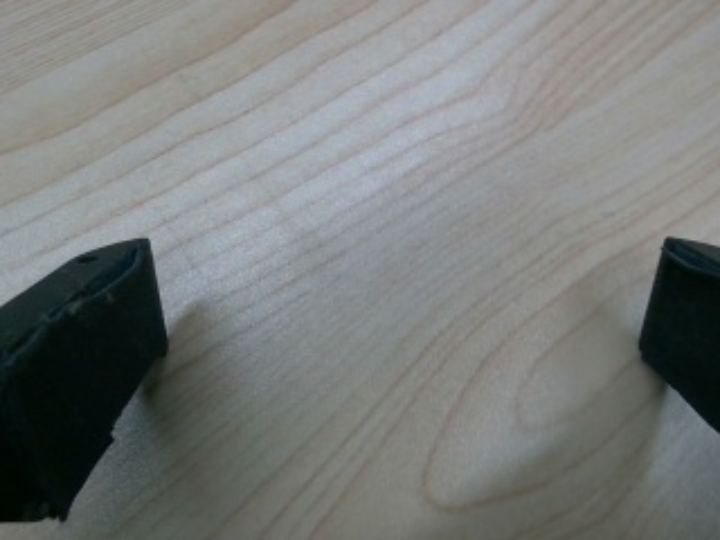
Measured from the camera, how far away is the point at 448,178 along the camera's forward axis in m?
0.107

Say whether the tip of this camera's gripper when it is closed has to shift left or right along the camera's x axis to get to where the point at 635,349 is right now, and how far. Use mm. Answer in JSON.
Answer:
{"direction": "right", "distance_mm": 41}

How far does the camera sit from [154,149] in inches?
4.34

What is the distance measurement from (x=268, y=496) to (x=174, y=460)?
0.018 meters

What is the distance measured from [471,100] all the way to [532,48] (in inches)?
0.95

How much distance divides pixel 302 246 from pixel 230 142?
0.103 feet

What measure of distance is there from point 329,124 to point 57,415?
0.262 ft

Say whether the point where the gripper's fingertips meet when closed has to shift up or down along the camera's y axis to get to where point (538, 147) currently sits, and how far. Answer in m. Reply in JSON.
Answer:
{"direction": "up", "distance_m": 0.035}

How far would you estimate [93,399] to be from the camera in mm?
66

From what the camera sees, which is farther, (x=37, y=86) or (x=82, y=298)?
(x=37, y=86)

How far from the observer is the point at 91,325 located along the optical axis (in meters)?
0.066

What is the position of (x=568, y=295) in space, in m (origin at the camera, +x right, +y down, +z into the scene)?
(0.042, 0.005, 0.097)

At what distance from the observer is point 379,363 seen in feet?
0.301

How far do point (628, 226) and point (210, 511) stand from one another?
0.099m

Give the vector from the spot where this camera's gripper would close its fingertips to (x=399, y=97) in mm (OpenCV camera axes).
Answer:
(-3, -48, 4)

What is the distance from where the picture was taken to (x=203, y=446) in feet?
0.284

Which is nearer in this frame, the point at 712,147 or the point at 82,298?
the point at 82,298

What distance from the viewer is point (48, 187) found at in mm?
107

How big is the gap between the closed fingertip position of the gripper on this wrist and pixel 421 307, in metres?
0.016

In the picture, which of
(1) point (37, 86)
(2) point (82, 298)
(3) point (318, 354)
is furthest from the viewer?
(1) point (37, 86)

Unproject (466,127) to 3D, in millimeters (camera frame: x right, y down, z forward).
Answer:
(25, -33, 113)

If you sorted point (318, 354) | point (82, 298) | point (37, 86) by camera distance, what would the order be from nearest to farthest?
point (82, 298)
point (318, 354)
point (37, 86)

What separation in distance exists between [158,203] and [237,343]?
0.119ft

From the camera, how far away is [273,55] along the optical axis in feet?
0.398

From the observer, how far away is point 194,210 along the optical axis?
0.342ft

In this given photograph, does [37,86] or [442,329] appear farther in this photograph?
[37,86]

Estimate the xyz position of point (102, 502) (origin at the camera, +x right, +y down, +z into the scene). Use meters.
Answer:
(-0.044, 0.040, 0.083)
